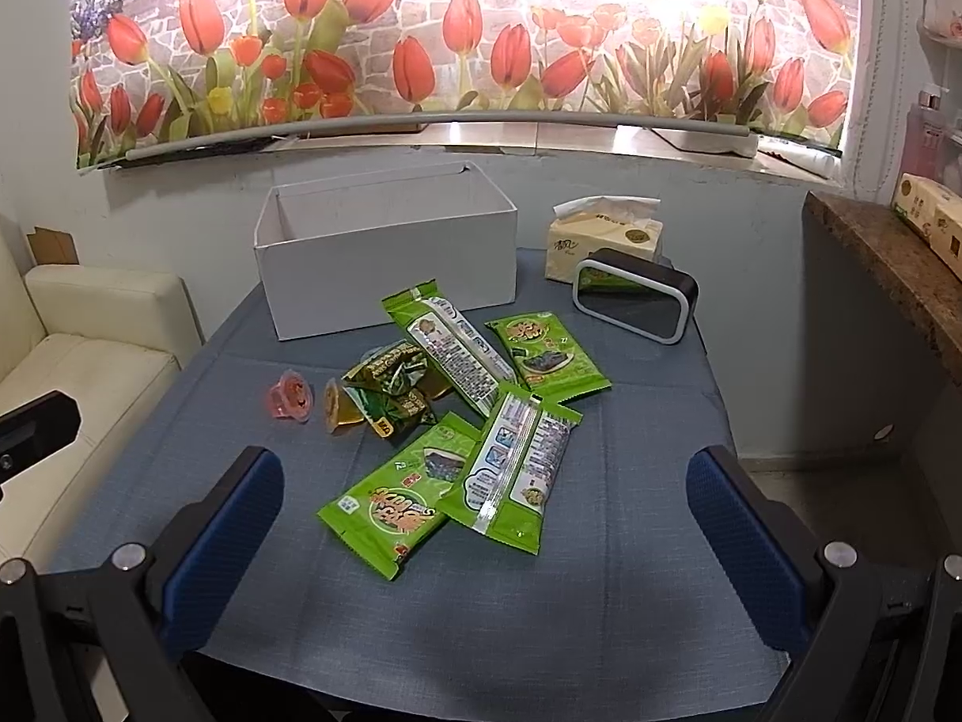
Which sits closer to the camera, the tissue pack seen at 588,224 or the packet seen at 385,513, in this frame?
The packet sits closer.

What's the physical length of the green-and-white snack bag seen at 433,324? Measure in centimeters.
Maybe 12.7 centimeters.

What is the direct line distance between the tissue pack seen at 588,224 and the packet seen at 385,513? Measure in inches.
Just about 16.2 inches.

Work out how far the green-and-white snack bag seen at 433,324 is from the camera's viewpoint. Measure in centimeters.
I'd say 43.4 centimeters.

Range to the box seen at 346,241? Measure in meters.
Roughly 0.483 meters.

